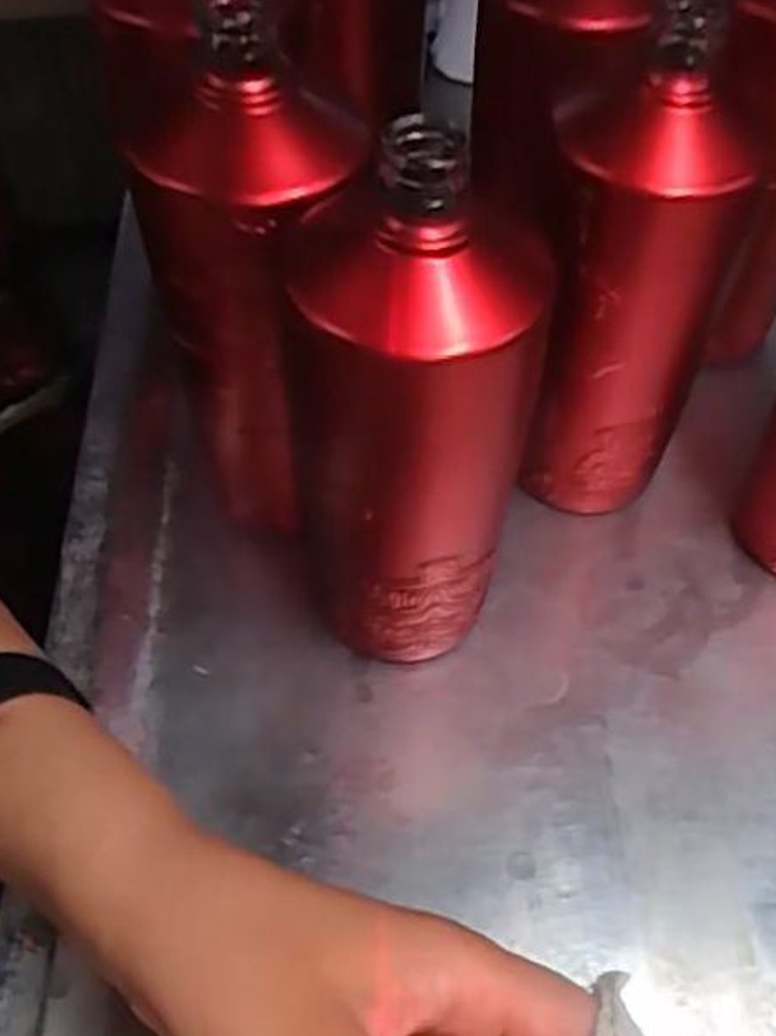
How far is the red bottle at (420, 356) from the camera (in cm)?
34.5
